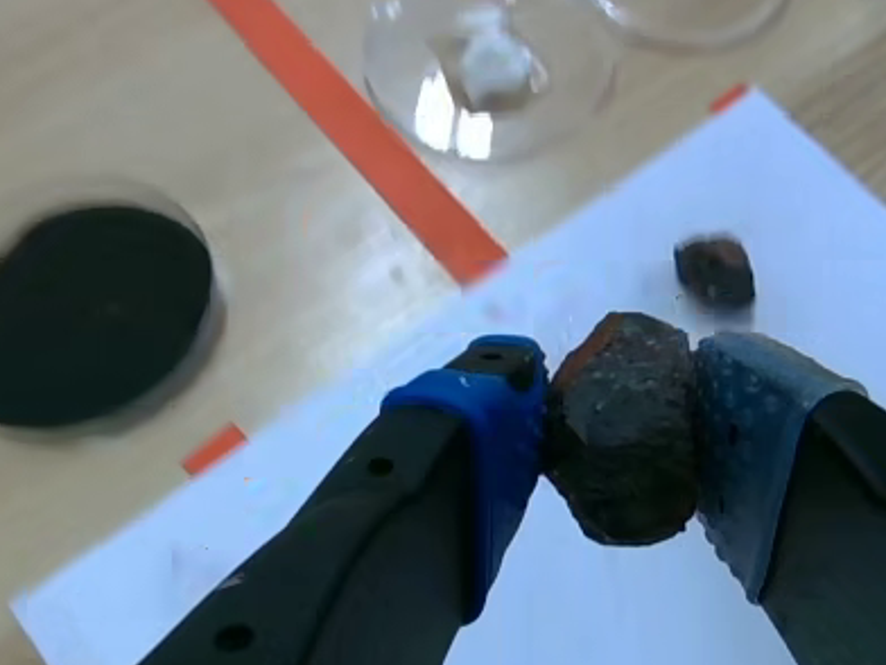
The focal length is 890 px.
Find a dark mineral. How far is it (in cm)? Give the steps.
Pixel: (620, 396)
Endpoints: (545, 428), (692, 428)
Size in pixels = 692 - 545 = 147 px
Physical size ≈ 2.1 cm
Distance = focal length · physical size / size in pixels = 890 · 2.1 / 147 = 12.7 cm
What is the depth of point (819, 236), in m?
0.31
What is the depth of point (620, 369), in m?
0.12
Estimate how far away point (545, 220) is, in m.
0.30
